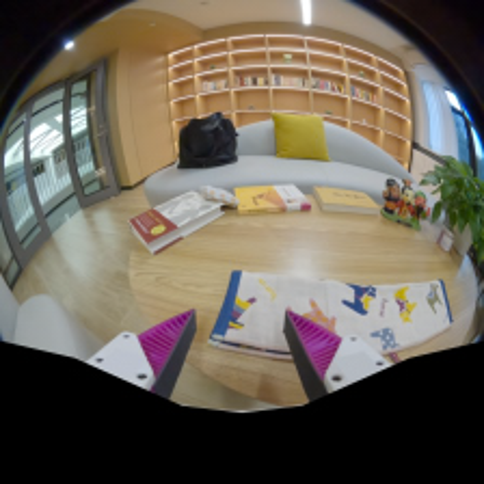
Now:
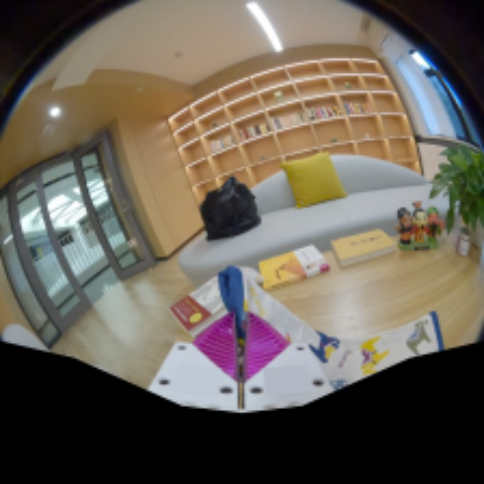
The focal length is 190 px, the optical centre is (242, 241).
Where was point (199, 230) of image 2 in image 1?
[169, 163]
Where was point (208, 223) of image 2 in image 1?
[183, 150]
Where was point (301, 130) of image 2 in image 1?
[298, 94]
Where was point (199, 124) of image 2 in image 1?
[198, 64]
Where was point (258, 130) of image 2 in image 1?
[255, 82]
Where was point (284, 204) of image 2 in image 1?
[264, 150]
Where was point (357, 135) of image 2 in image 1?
[354, 116]
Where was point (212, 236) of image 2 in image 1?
[184, 165]
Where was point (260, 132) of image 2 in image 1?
[256, 84]
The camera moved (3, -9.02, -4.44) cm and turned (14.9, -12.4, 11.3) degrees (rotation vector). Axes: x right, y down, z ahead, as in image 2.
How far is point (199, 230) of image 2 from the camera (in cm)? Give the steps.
Same point in image 1: (169, 163)
Lens distortion: too large to triangulate
Depth by eye ≈ 325.5 cm
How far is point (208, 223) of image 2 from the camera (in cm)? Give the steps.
Same point in image 1: (183, 150)
Lens distortion: too large to triangulate
Depth by eye ≈ 121.3 cm
